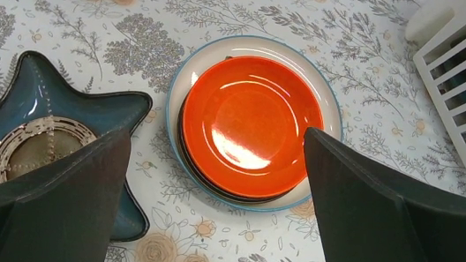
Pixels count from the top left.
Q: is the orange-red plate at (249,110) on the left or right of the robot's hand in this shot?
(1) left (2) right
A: (2) right
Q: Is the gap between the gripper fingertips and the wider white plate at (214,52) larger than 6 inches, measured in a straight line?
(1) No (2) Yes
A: (2) Yes
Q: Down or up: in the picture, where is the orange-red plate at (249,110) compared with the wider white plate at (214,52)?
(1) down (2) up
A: (1) down
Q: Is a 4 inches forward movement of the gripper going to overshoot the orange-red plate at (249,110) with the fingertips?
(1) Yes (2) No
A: (2) No
